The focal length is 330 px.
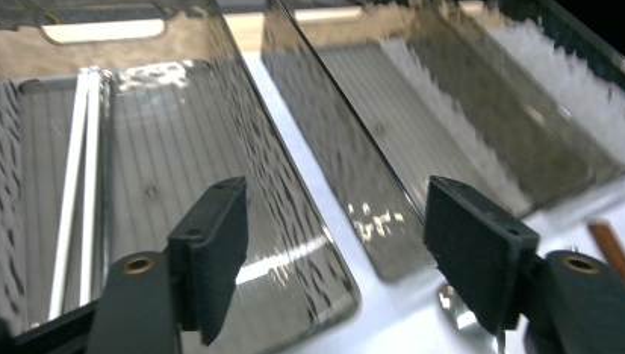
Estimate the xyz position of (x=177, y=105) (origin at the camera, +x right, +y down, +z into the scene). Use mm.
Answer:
(-114, -61, 276)

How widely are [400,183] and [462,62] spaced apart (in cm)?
18.1

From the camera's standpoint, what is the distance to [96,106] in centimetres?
25.1

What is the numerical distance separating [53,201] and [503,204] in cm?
35.1

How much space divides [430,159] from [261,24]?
228mm

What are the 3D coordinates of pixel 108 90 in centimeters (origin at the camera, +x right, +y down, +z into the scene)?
(-16.8, -7.2, 26.6)

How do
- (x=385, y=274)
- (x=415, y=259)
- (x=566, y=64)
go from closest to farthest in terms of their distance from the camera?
1. (x=415, y=259)
2. (x=385, y=274)
3. (x=566, y=64)

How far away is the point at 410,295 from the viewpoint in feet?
0.766

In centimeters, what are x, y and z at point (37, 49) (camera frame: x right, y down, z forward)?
(-20.7, -9.6, 24.3)

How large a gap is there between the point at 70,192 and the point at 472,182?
1.054 feet

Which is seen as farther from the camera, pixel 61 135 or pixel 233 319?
pixel 61 135

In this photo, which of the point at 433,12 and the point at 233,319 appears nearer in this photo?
the point at 233,319

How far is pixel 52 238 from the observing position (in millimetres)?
199

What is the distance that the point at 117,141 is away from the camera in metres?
0.245

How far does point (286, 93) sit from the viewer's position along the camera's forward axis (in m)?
0.297

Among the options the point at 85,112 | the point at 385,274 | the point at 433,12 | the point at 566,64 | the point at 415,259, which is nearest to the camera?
the point at 415,259

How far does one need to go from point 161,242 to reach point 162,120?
10.6cm

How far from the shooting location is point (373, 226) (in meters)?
0.222

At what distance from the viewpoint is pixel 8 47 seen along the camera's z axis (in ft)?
0.767

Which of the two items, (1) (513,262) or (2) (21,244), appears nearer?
(1) (513,262)

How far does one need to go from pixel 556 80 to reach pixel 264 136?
0.392 metres

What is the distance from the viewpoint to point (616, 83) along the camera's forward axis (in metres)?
0.352

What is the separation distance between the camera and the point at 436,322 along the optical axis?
8.92 inches
